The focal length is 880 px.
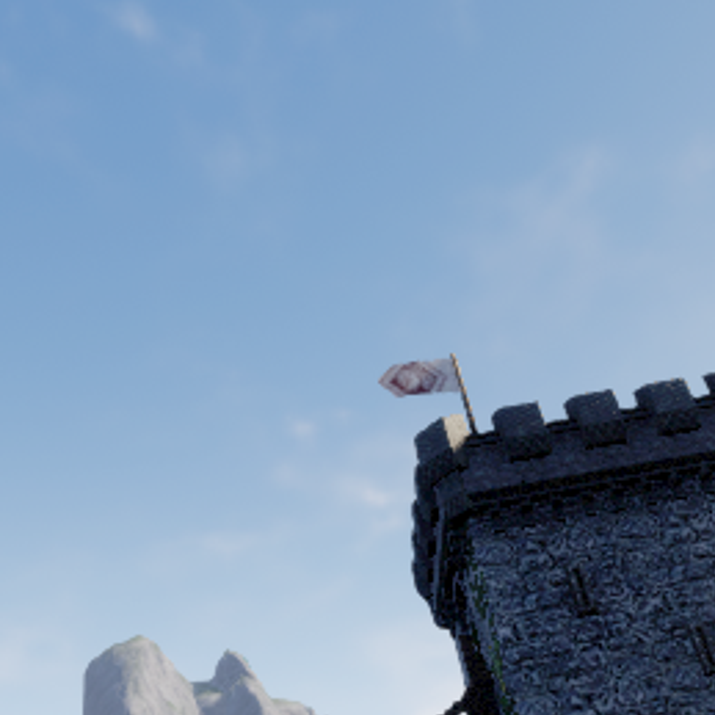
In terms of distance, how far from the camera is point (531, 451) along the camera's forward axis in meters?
27.5

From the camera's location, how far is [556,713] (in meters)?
23.1

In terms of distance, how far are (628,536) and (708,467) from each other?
3.63 m

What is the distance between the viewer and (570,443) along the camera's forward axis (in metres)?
28.0

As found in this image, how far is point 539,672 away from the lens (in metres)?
23.9

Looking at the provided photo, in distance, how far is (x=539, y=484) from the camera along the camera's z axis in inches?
1069

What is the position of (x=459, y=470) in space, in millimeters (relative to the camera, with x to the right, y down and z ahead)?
(3345, 3743, 27527)

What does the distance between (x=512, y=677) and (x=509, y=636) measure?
4.02ft

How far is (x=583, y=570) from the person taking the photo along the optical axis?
83.9ft

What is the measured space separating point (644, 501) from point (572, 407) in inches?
153

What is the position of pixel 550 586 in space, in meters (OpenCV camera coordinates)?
(5.92, 7.02, 25.49)

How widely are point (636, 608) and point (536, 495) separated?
461cm

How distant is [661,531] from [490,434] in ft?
20.5

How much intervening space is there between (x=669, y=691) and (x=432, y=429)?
10813 millimetres

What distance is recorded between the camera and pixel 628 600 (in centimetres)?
2508

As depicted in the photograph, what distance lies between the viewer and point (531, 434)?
27.7 metres

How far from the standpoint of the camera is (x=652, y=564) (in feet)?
84.5

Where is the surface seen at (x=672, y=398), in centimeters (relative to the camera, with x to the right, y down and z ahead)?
(1041, 150, 2825)
